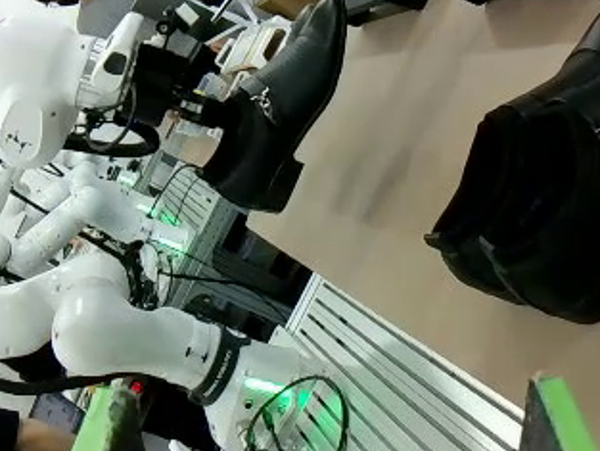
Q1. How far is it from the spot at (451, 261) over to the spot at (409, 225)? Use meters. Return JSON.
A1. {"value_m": 0.234}

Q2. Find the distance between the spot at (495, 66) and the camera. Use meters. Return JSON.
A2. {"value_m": 0.736}

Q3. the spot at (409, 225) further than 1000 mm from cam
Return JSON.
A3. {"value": false}

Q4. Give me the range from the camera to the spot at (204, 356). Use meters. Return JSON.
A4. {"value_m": 1.028}

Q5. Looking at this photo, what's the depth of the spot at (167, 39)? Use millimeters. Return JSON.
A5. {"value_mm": 775}

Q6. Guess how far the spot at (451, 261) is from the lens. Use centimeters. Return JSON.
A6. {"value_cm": 51.6}

